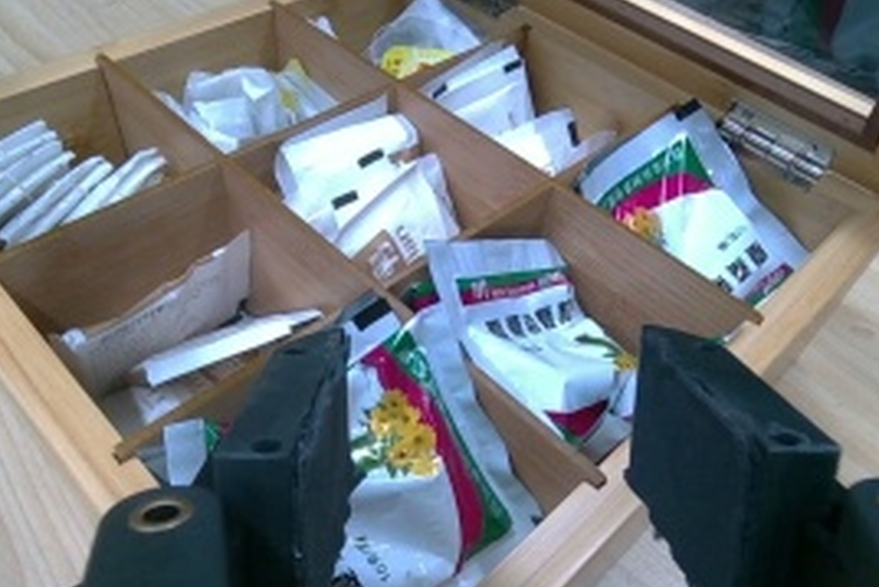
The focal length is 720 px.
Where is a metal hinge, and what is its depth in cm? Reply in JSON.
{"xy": [801, 159], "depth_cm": 23.3}
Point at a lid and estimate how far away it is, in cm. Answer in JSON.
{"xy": [867, 34], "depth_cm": 22.8}
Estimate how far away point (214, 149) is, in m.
0.209
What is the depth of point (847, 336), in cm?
28.7
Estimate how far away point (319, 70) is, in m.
0.268
